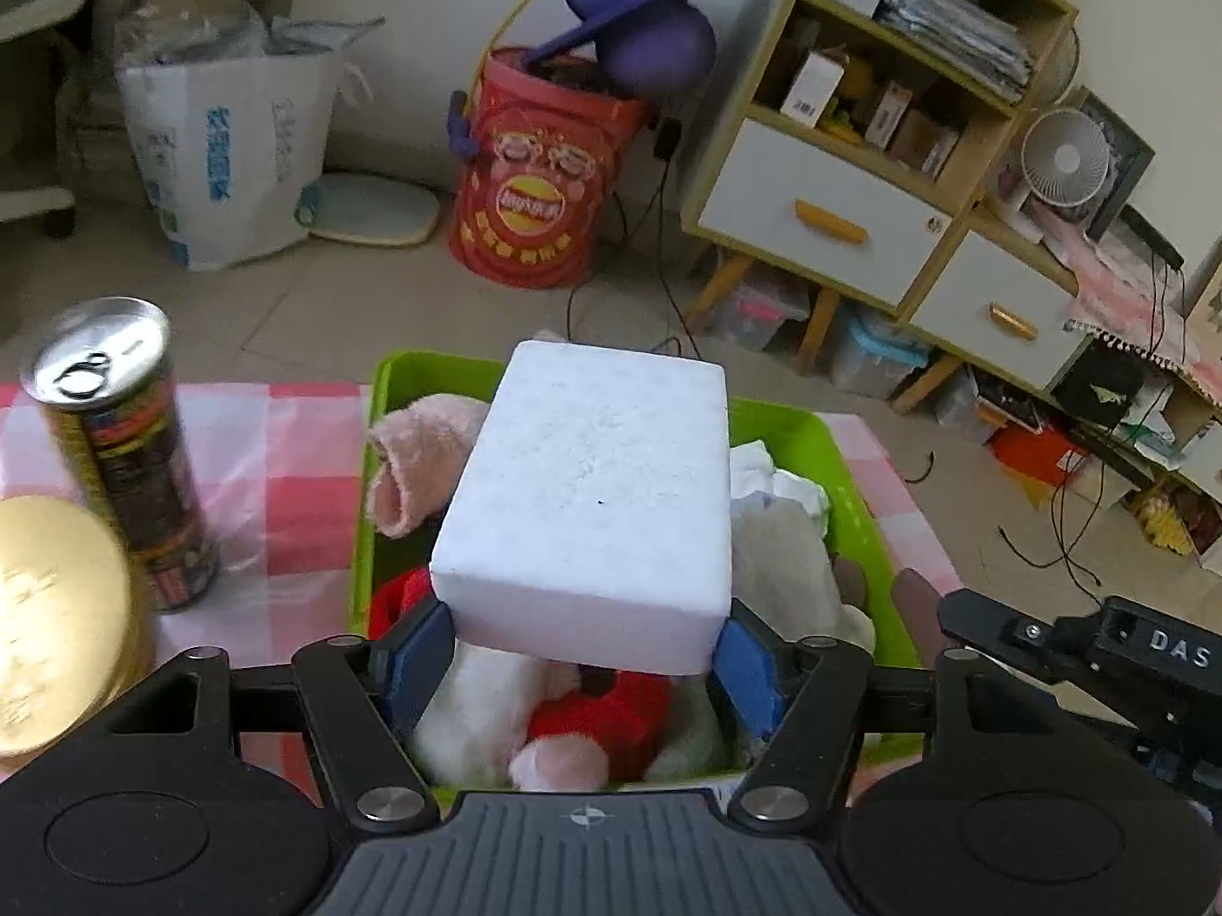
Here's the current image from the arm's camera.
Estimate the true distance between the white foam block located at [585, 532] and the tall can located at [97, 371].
6.1 inches
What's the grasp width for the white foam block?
2.2 inches
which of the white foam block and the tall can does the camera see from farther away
the tall can
